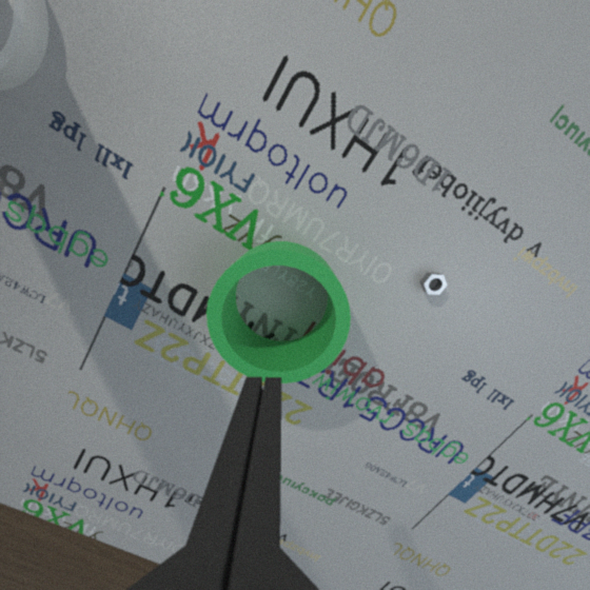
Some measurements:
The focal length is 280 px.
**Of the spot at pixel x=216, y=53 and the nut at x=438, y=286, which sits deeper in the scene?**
nut at x=438, y=286

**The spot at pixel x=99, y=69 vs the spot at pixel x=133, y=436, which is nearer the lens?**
spot at pixel x=99, y=69

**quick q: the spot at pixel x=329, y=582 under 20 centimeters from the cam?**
no

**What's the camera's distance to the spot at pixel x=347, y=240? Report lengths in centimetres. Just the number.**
21.8

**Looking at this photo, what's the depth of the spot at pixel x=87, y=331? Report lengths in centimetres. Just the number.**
23.9

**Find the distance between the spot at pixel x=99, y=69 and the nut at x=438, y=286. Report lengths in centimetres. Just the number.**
28.5

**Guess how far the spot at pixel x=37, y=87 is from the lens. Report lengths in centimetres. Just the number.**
18.7

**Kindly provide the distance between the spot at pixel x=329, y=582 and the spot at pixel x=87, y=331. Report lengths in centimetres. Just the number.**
39.6

